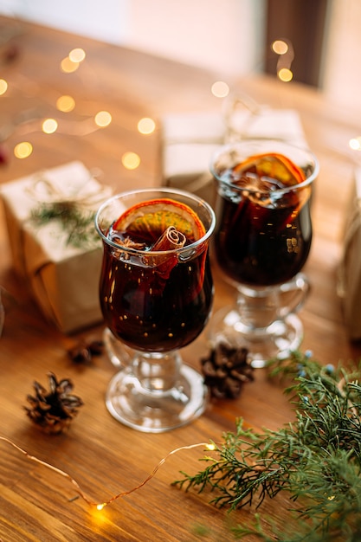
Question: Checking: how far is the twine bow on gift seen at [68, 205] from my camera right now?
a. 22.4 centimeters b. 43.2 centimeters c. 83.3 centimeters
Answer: c

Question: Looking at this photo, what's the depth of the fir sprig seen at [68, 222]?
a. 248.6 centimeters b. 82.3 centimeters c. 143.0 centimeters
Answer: b

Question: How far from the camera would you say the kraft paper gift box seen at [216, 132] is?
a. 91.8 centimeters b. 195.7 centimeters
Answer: a

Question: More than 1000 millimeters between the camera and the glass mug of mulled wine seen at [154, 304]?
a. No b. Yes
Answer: a

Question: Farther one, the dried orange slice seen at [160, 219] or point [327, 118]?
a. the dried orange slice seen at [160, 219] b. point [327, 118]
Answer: b

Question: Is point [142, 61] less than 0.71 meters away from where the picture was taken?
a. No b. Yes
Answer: a

